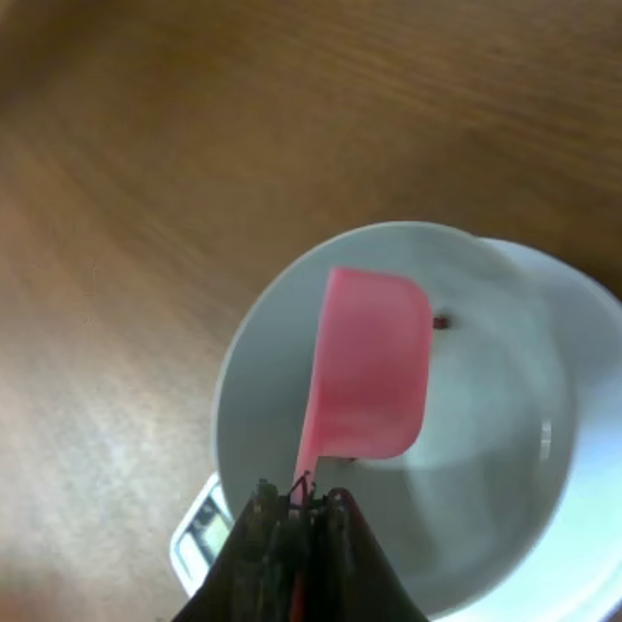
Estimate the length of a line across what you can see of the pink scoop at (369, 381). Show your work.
Actual size ≈ 3.7 cm
Edges: (357, 457), (386, 275)
Size in the image = √((386 − 357)² + (457 − 275)²) = 184 px
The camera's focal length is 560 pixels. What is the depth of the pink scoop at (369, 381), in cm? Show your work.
Depth = focal length × actual size / size in the image = 560 × 3.7 / 184 = 11.3 cm
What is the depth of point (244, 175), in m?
0.371
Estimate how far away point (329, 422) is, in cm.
10.8
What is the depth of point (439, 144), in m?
0.292
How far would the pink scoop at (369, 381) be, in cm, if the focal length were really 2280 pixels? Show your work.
Depth = focal length × actual size / size in the image = 2280 × 3.7 / 184 = 45.8 cm
